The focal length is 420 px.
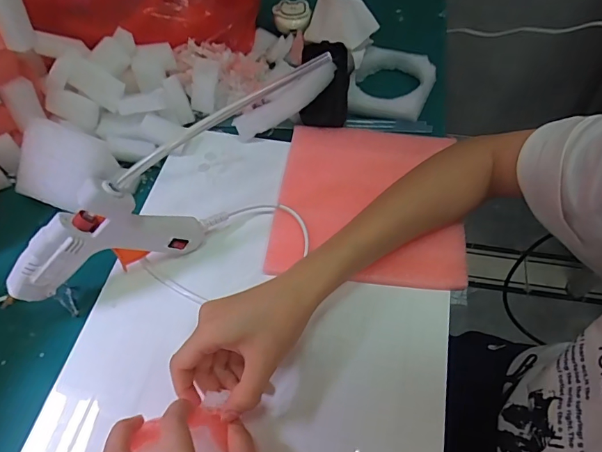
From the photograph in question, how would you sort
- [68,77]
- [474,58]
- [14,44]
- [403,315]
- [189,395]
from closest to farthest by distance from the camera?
[189,395] → [403,315] → [14,44] → [68,77] → [474,58]

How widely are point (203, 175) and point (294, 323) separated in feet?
0.723

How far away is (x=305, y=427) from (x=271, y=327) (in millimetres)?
92

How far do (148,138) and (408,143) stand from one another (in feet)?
0.866

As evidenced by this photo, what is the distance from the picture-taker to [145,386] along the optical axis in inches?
13.22

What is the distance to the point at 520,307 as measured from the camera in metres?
1.114

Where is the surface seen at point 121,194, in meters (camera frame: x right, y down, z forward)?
(-0.127, -0.021, 0.312)

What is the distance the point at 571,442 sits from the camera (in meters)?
0.264

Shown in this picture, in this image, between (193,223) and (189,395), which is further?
(193,223)

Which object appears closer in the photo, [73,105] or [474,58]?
[73,105]

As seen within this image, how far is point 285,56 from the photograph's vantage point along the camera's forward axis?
1.712 ft

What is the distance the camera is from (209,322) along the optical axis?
278mm

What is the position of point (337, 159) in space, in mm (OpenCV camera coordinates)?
(38, -65, 426)

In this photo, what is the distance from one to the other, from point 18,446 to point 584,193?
0.443 meters

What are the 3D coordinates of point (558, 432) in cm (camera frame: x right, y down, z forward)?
(18.4, 14.8, 27.5)

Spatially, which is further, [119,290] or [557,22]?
[557,22]

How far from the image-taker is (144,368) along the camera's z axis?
343 mm

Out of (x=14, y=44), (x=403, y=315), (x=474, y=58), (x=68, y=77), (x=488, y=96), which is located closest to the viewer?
(x=403, y=315)

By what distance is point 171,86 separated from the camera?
45.9cm

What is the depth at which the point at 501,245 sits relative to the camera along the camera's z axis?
119.8 centimetres

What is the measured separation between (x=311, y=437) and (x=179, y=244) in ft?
0.629

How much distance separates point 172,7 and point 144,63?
0.074 meters

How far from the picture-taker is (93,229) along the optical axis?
1.057 feet
